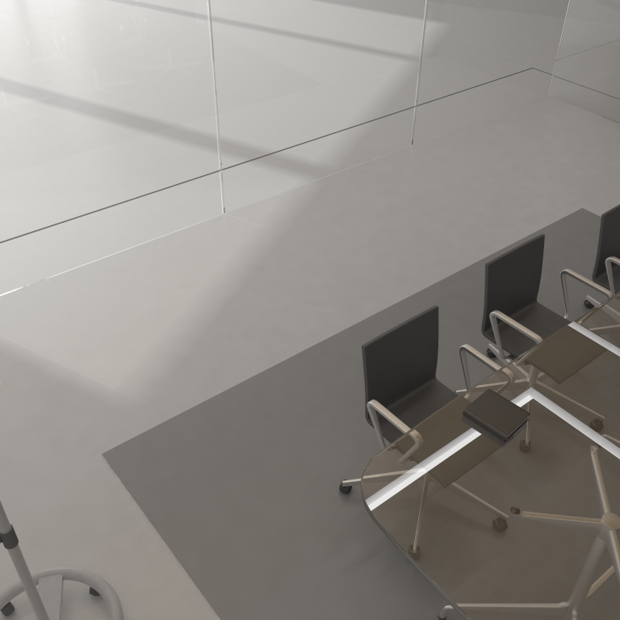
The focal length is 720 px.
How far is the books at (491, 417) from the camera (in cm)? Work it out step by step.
Edges: (470, 403), (517, 432)
Actual size ≈ 20.2 cm
Size in pixels = √((517 − 470)² + (432 − 403)²) = 55 px
Depth = focal length × actual size / size in pixels = 720 × 20.2 / 55 = 264.4 cm
